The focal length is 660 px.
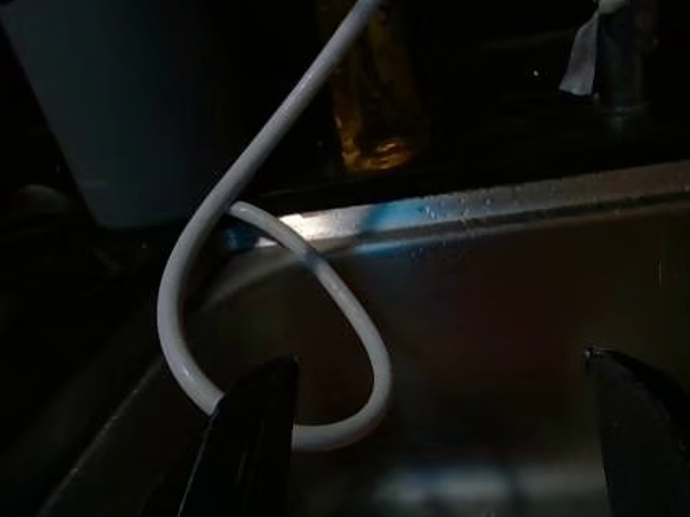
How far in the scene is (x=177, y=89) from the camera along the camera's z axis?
0.379 meters

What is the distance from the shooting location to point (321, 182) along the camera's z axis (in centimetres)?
41.9

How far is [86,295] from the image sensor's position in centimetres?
33.0

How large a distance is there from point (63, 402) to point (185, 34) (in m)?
0.212

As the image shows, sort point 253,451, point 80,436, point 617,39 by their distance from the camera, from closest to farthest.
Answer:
point 253,451, point 80,436, point 617,39

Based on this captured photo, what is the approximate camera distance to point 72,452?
0.848 ft

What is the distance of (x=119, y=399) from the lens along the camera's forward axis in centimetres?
29.0

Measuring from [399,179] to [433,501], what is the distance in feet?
0.677

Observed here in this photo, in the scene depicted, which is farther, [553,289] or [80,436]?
[553,289]

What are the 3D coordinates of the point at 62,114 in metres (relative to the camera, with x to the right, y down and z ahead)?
(-0.160, -0.082, 0.388)

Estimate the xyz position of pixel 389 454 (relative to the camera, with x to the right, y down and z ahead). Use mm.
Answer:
(29, 129, 430)

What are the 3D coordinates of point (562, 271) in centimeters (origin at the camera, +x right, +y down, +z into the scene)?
(12.6, 0.7, 37.4)

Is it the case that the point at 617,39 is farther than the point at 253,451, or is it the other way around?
the point at 617,39

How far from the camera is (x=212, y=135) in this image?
396mm

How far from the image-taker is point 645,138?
1.214ft

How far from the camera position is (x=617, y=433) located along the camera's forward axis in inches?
3.75

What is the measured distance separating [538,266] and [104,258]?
0.243 meters

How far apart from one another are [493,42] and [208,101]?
0.632 ft

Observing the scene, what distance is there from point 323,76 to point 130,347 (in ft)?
0.545

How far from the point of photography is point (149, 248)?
369 millimetres

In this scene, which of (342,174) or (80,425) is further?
(342,174)

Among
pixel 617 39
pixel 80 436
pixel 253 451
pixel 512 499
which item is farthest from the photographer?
pixel 512 499

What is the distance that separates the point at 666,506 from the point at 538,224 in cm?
30.6
